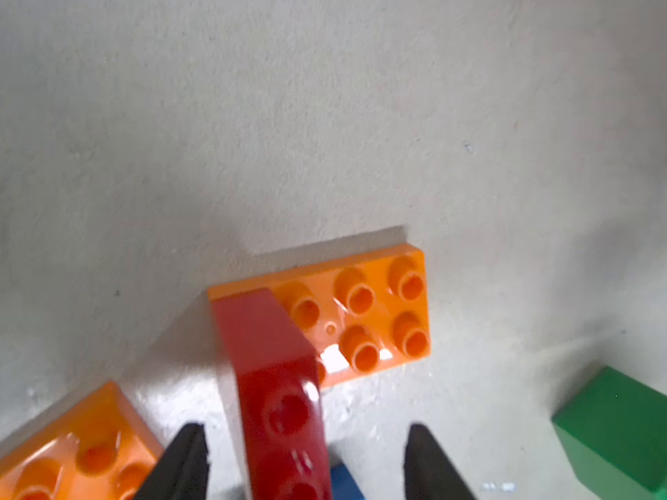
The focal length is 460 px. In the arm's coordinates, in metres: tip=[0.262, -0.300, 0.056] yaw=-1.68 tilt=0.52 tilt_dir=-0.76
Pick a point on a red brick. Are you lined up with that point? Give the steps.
Red brick: pixel (278, 401)
Going straight down, the gripper lands at: (309, 449)
Offset right in the image ≈ -0.010 m
Offset up in the image ≈ 0.017 m
Image right, in the arm's axes = (cos(yaw), sin(yaw)) = (cos(-1.68), sin(-1.68)) = (-0.109, -0.994)
Image up, in the arm's axes = (-sin(yaw), cos(yaw)) = (0.994, -0.109)
Move = offset right * image right + offset up * image up = -0.010 * (-0.109, -0.994) + 0.017 * (0.994, -0.109) = (0.018, 0.008) m
Goal = tip + move = (0.262, -0.300) + (0.018, 0.008) = (0.280, -0.292) m
Distance to move = sqrt(0.018^2 + 0.008^2) = 0.01970 m
Lined up (within 0.02 m)? 0.01970 < 0.02, so yes
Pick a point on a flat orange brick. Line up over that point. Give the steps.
Flat orange brick: pixel (372, 310)
Going straight down, the gripper lands at: (309, 449)
Offset right in the image ≈ 0.028 m
Offset up in the image ≈ 0.017 m
Image right, in the arm's axes = (cos(yaw), sin(yaw)) = (cos(-1.68), sin(-1.68)) = (-0.109, -0.994)
Image up, in the arm's axes = (-sin(yaw), cos(yaw)) = (0.994, -0.109)
Move = offset right * image right + offset up * image up = 0.028 * (-0.109, -0.994) + 0.017 * (0.994, -0.109) = (0.014, -0.030) m
Goal = tip + move = (0.262, -0.300) + (0.014, -0.030) = (0.276, -0.330) m
Distance to move = sqrt(0.014^2 + (-0.030)^2) = 0.033 m
Already lined up (within 0.02 m)? 0.033 >= 0.02, so no
